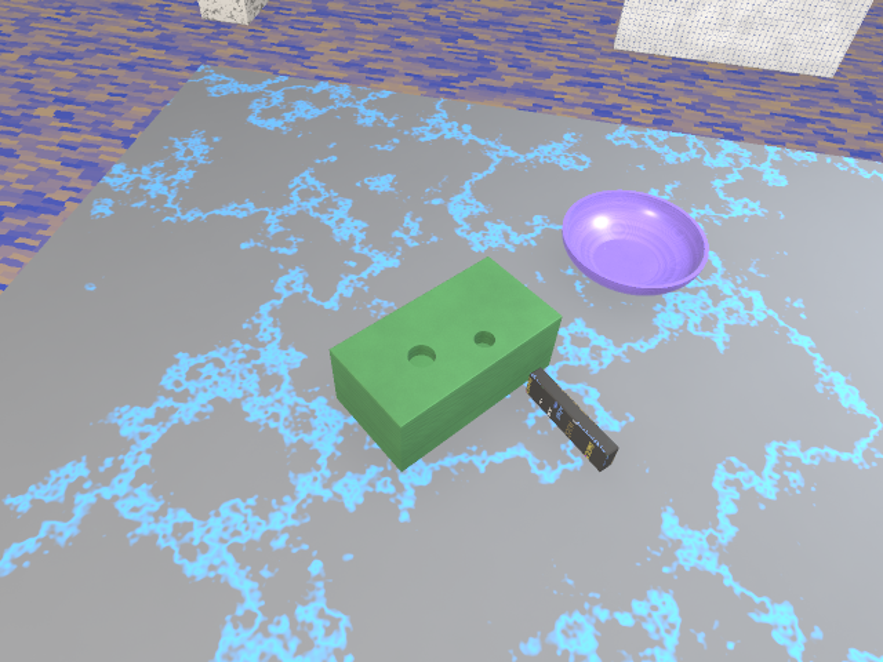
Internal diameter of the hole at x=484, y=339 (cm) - 1.2 cm
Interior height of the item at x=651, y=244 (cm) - 2.5 cm
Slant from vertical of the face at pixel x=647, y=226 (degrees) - 57°
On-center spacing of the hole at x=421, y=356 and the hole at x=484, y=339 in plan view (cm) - 3.8 cm
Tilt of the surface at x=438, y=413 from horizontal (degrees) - 90°
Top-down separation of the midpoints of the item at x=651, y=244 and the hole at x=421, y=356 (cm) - 20.1 cm
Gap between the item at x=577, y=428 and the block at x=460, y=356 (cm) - 0.5 cm
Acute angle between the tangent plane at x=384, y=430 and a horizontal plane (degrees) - 90°
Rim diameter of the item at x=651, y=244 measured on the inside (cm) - 9.9 cm
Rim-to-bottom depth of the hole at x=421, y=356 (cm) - 1.0 cm
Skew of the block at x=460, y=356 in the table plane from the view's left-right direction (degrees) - 40°
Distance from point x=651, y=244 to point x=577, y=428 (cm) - 19.2 cm
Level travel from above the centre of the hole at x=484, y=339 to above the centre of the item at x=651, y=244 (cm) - 16.6 cm
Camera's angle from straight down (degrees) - 40°
